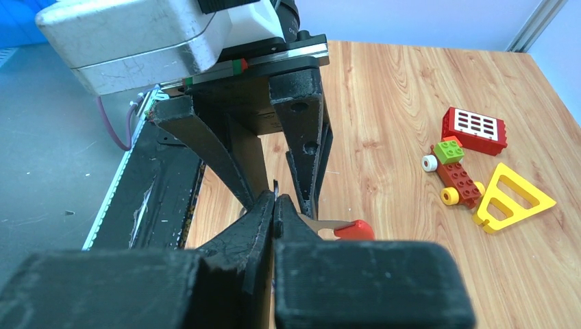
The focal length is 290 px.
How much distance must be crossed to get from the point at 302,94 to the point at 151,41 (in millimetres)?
62

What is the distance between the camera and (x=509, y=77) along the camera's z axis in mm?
658

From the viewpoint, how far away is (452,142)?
0.48 meters

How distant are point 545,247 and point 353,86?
42.1 centimetres

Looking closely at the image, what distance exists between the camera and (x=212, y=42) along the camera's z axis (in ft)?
0.28

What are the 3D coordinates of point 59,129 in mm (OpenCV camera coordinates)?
(-412, -61, 524)

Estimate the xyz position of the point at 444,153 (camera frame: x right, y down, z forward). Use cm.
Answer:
(25.1, -1.4, 46.7)

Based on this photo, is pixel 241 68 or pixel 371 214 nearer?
pixel 241 68

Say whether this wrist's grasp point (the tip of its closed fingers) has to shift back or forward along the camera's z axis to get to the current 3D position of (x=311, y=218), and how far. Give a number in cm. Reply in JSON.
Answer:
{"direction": "forward", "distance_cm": 3.6}

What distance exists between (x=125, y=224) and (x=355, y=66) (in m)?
0.55

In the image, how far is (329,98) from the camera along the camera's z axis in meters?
0.60

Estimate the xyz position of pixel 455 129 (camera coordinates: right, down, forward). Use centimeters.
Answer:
(29.6, -5.8, 51.6)

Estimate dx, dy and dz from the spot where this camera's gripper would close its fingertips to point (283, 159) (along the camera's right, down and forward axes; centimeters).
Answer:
(0.0, -2.4, 35.7)

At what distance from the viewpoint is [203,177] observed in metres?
0.48

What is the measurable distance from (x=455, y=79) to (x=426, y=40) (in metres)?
0.17

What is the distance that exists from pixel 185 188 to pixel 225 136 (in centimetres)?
34.0

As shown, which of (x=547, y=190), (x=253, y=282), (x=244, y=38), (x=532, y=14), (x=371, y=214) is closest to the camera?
(x=253, y=282)

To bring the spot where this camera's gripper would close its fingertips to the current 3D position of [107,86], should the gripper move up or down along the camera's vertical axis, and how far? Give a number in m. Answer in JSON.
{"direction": "up", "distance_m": 0.041}

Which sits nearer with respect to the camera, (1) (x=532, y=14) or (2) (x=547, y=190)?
(2) (x=547, y=190)

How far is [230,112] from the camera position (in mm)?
162

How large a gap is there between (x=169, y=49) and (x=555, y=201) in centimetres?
59.5

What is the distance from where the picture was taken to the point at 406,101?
1.966 feet

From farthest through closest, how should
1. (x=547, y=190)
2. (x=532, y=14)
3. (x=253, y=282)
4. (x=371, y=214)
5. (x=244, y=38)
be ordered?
(x=532, y=14) > (x=547, y=190) > (x=371, y=214) > (x=244, y=38) > (x=253, y=282)

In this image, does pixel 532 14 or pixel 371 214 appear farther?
pixel 532 14

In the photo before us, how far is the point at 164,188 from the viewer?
0.46 metres

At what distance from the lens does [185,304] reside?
34mm

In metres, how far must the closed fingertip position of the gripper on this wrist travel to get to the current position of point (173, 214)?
0.34
